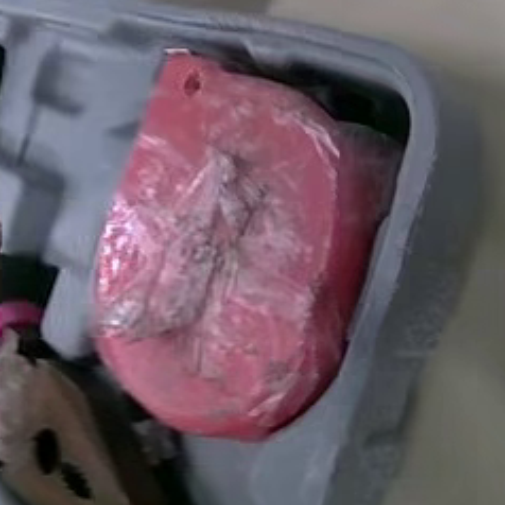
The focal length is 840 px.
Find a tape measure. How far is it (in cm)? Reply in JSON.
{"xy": [230, 234], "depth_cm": 13.2}
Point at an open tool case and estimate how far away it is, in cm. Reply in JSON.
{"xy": [427, 189], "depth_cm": 11.0}
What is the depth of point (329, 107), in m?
0.136
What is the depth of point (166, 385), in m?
0.134
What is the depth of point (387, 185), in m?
0.118
